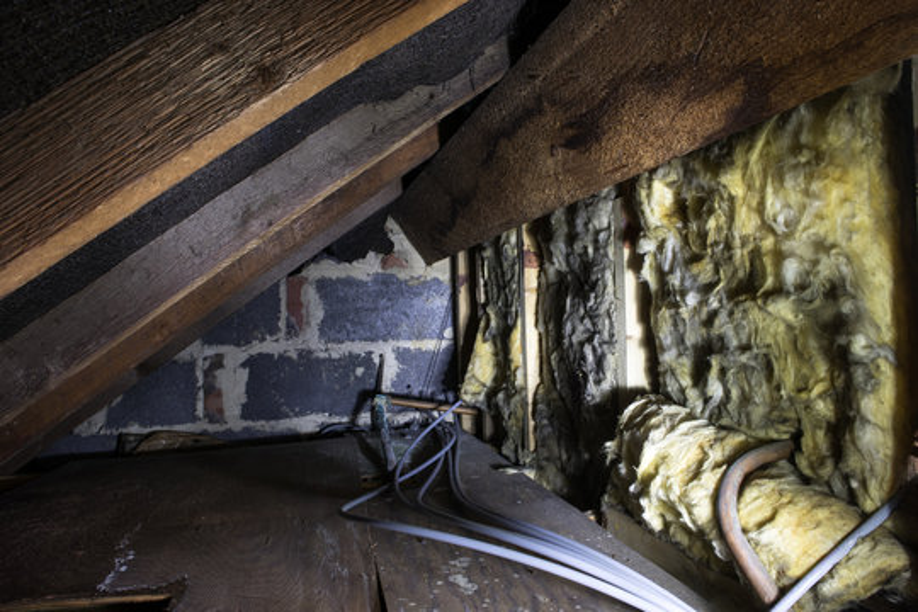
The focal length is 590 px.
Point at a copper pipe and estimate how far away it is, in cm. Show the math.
Position in the image: (733, 515)
Edge pixels: (748, 451), (762, 600)
Apparent span = √((762 − 748)² + (600 − 451)²) = 150 px
Real span ≈ 21.2 cm
Distance from the camera = focal length × real span / apparent span = 590 × 21.2 / 150 = 83.4 cm
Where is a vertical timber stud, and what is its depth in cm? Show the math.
Position in the image: (529, 327)
Edge pixels: (527, 225), (531, 451)
Apparent span = √((531 − 527)² + (451 − 225)²) = 226 px
Real span ≈ 58.4 cm
Distance from the camera = focal length × real span / apparent span = 590 × 58.4 / 226 = 152.5 cm
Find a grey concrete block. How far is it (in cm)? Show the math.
Position in the image: (306, 385)
Edge pixels: (247, 391), (374, 378)
Apparent span = √((374 − 247)² + (391 − 378)²) = 128 px
Real span ≈ 41.4 cm
Distance from the camera = focal length × real span / apparent span = 590 × 41.4 / 128 = 190.8 cm
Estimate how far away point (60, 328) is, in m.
0.929
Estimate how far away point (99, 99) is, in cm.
56.6
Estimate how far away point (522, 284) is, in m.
1.515
